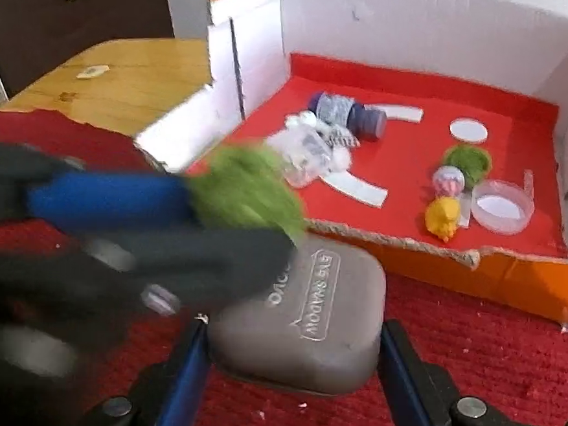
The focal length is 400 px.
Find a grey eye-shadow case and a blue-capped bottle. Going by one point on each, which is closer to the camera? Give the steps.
Grey eye-shadow case: at (304, 323), depth ≈ 10.2 cm
Blue-capped bottle: at (350, 116), depth ≈ 28.3 cm
Compare the depths: 10.2 < 28.3
Answer: grey eye-shadow case
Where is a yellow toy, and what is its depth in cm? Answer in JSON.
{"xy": [443, 217], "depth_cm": 20.4}
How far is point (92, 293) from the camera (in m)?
0.056
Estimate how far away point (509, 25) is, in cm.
25.5
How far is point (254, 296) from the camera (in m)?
0.107
